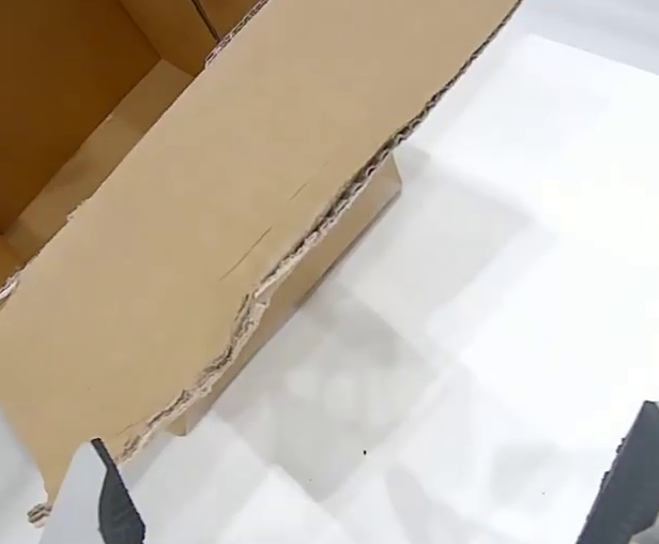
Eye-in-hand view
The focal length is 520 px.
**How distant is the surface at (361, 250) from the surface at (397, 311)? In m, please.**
roughly 0.056 metres

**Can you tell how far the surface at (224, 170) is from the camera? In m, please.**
roughly 0.211 metres

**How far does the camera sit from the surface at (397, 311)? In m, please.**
roughly 0.336 metres

